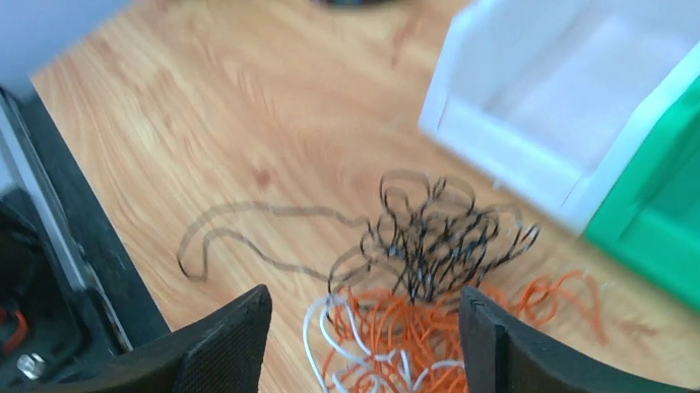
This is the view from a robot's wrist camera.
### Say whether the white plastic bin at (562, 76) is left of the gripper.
no

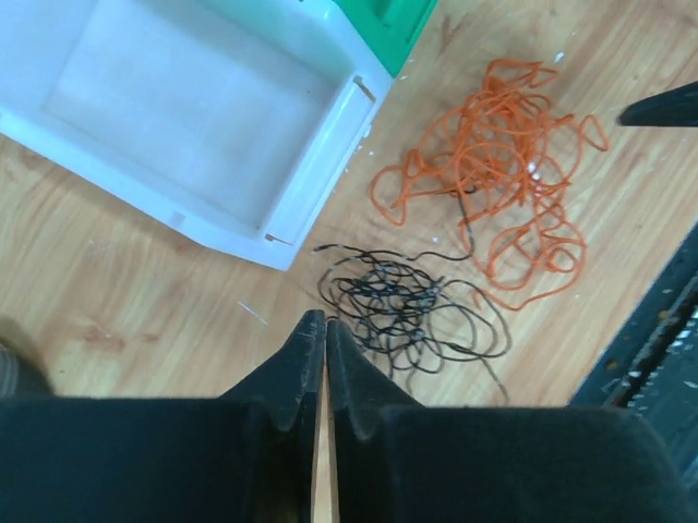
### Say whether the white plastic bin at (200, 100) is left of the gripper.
yes

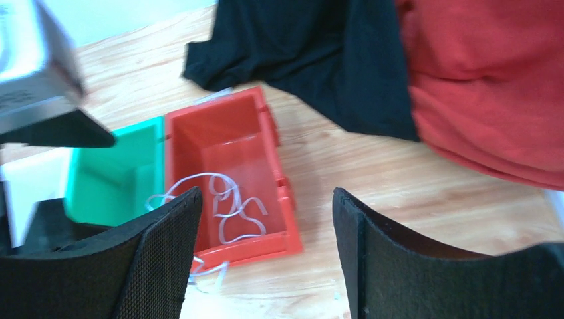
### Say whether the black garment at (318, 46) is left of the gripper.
no

